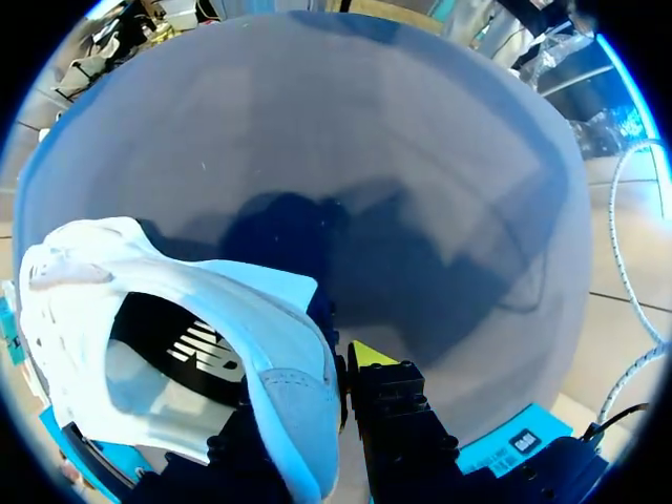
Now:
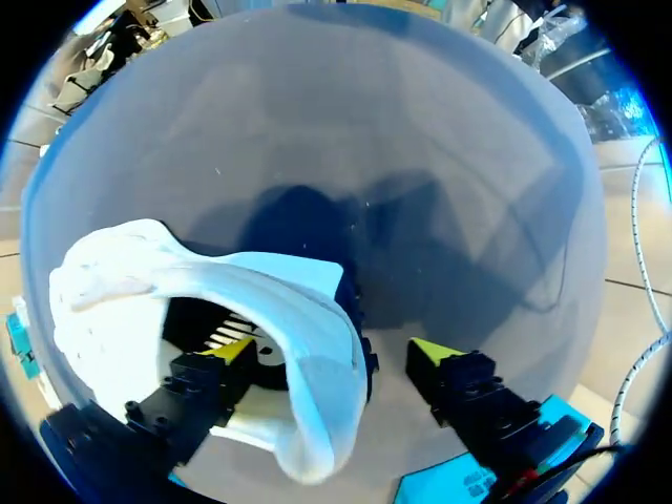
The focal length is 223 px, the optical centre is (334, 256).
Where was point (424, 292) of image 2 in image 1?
[401, 293]
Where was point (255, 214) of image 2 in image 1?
[237, 215]
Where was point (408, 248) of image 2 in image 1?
[386, 250]
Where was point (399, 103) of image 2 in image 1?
[382, 107]
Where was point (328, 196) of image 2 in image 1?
[310, 199]
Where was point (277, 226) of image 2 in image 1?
[258, 226]
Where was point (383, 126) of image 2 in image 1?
[365, 130]
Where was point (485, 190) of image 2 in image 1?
[465, 194]
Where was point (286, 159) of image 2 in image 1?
[268, 160]
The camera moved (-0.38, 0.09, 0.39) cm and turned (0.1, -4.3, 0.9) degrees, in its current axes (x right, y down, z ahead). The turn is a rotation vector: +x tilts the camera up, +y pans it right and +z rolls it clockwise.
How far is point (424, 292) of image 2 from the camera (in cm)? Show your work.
Same point in image 1: (401, 293)
Lens distortion: too large to triangulate
Depth by eye: about 16.4 cm
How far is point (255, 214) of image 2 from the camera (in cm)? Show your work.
Same point in image 1: (237, 215)
Lens distortion: too large to triangulate
Depth by eye: about 14.9 cm
